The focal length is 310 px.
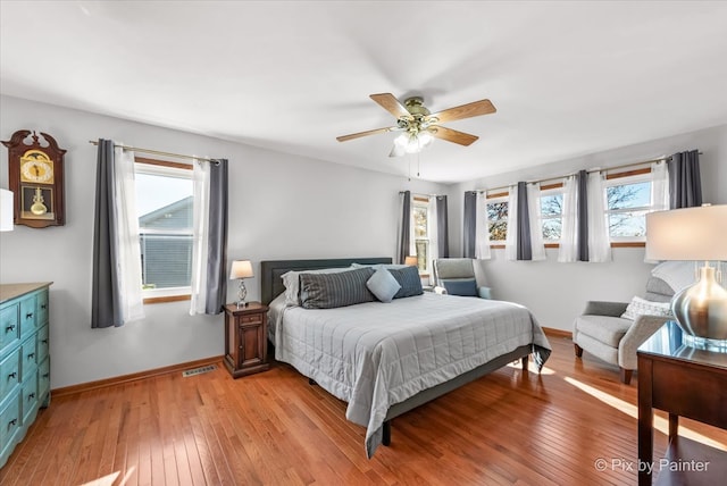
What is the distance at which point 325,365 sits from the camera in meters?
2.50

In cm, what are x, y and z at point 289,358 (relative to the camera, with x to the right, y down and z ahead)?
(-75, 116, 308)

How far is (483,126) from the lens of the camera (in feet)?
10.5

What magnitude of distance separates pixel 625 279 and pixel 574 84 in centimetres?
279

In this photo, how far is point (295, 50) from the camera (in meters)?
1.95

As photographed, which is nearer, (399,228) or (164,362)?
(164,362)

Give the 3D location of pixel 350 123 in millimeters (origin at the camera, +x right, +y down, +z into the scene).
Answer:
(-131, -1200, 3070)

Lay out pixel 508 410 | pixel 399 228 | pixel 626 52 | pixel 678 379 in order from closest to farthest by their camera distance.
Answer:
pixel 678 379
pixel 626 52
pixel 508 410
pixel 399 228

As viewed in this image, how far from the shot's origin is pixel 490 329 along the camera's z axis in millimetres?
2738

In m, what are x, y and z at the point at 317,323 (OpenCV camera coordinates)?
(-0.40, 0.70, 2.68)

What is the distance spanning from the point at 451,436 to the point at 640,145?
410 centimetres

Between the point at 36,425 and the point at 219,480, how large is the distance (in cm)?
167

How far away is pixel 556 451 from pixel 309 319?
202cm

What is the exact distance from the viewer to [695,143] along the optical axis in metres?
3.38

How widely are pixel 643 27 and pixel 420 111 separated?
136cm

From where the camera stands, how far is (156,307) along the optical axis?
318 cm

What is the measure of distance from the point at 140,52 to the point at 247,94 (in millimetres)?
729

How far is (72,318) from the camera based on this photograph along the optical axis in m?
2.77

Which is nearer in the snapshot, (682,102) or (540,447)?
(540,447)

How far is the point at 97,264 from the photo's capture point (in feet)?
9.07

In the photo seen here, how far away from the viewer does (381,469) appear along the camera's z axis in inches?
71.4

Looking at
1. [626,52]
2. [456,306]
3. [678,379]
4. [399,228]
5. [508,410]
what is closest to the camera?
[678,379]

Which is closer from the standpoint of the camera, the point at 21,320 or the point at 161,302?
the point at 21,320
